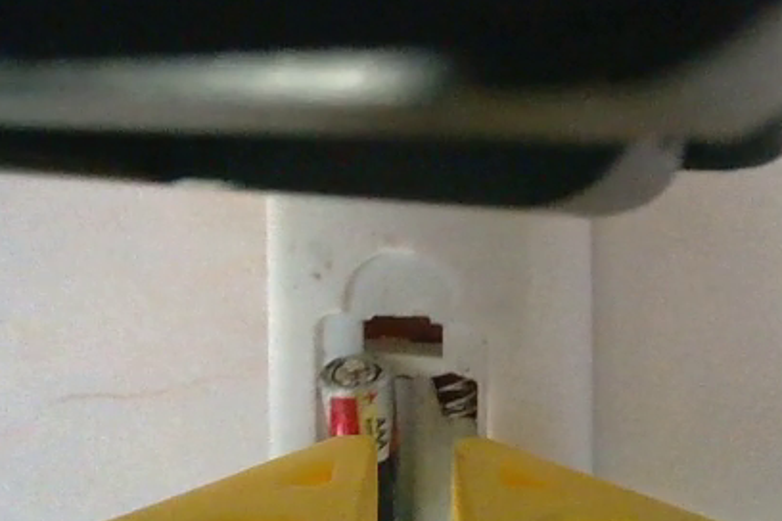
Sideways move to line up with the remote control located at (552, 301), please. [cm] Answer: Best guess: 1.9 cm to the right.
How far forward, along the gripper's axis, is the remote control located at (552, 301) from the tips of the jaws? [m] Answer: Approx. 0.017 m.
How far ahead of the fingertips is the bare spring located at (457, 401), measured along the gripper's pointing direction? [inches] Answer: Approximately 0.4 in.
